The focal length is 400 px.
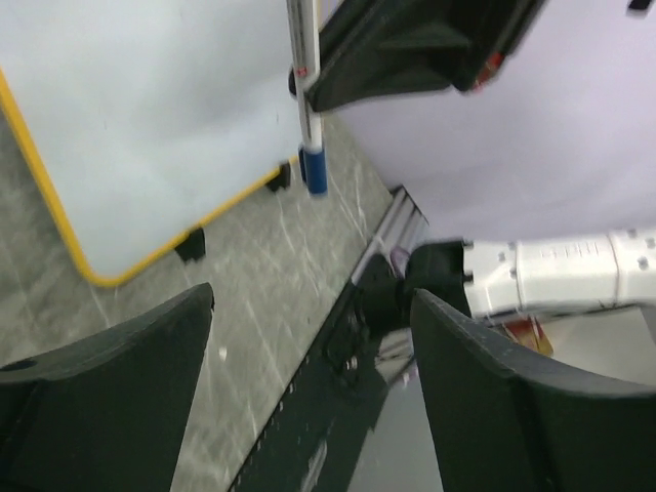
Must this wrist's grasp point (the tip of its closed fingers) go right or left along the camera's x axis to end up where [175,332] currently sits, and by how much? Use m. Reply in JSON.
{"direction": "left", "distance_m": 0.036}

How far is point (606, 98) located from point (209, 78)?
518 mm

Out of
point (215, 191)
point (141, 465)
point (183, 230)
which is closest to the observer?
point (141, 465)

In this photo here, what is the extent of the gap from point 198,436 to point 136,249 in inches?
6.01

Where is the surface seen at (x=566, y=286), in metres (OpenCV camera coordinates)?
(0.218, 0.034, 0.362)

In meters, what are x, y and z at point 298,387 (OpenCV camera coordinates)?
(-0.028, 0.138, 0.398)

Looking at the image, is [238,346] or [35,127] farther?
[238,346]

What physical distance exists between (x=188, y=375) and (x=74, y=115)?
0.192m

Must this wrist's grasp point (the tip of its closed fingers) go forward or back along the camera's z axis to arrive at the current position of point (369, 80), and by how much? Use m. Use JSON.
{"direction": "forward", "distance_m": 0.025}

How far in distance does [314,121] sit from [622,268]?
31.5 cm

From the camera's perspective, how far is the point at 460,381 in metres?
0.093

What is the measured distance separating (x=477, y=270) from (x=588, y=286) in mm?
96

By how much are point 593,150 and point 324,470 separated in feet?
1.839

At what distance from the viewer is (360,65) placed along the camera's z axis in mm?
162

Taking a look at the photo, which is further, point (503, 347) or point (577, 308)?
point (577, 308)

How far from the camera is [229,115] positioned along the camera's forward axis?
35.1 cm

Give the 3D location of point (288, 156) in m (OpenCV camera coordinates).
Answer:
(-0.044, -0.106, 0.459)

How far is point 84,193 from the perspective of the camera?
248 mm

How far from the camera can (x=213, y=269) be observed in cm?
37.5

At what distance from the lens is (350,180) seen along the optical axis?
0.602m

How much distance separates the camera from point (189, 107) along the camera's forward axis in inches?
12.14

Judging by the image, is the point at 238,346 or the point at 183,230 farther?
the point at 238,346

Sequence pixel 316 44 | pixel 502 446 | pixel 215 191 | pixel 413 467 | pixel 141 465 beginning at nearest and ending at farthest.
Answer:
1. pixel 502 446
2. pixel 141 465
3. pixel 316 44
4. pixel 215 191
5. pixel 413 467

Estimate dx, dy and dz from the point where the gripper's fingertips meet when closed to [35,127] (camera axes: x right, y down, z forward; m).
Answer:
(-0.152, -0.083, 0.066)

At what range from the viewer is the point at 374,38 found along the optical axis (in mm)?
156

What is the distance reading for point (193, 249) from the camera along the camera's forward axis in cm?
33.7

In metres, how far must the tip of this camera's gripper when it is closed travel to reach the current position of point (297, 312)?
0.290
